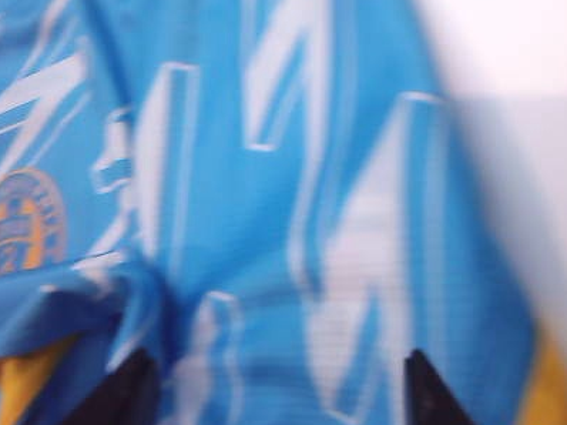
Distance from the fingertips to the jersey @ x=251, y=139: fourteen centimetres.
